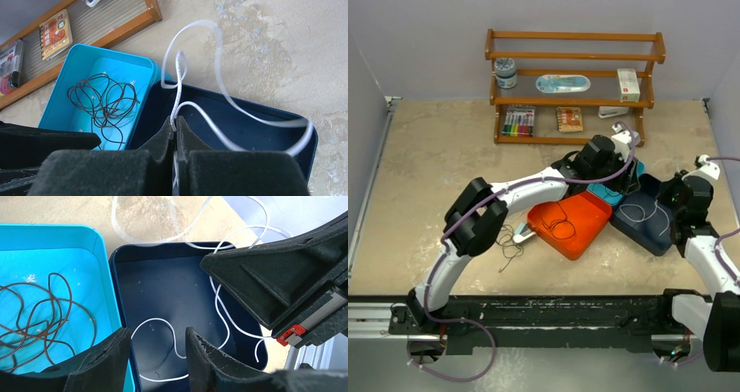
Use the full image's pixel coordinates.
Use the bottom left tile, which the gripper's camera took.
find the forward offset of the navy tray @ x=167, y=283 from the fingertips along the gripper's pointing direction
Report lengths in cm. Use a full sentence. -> The forward distance from the fingertips along the gripper's axis to the navy tray @ x=167, y=283 is 12.9 centimeters.
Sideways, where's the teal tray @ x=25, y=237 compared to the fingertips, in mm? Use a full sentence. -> Laterally, the teal tray @ x=25, y=237 lies away from the gripper tips by 129 millimeters left.
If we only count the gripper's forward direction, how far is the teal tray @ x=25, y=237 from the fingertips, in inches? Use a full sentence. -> In the pointing direction, the distance still to close between the jaws and the teal tray @ x=25, y=237 is 3.5 inches.
